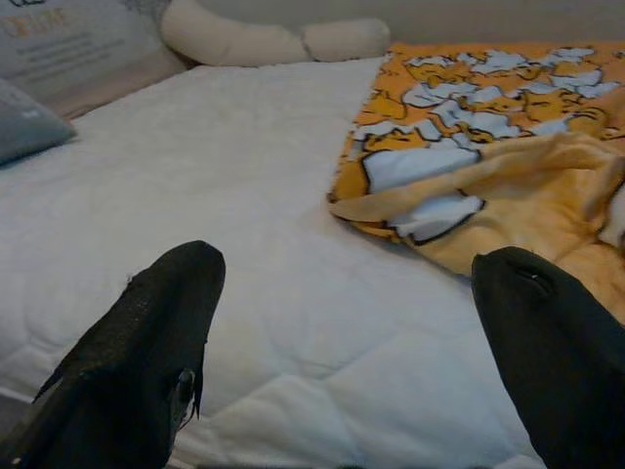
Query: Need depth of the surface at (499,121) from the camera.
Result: ~668 mm.
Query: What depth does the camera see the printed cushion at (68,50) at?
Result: ~1027 mm.
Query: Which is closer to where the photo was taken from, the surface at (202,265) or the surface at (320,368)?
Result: The surface at (202,265).
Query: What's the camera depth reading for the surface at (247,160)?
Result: ~669 mm.
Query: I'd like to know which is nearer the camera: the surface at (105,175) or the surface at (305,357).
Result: The surface at (305,357).
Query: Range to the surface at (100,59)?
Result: ~1106 mm.
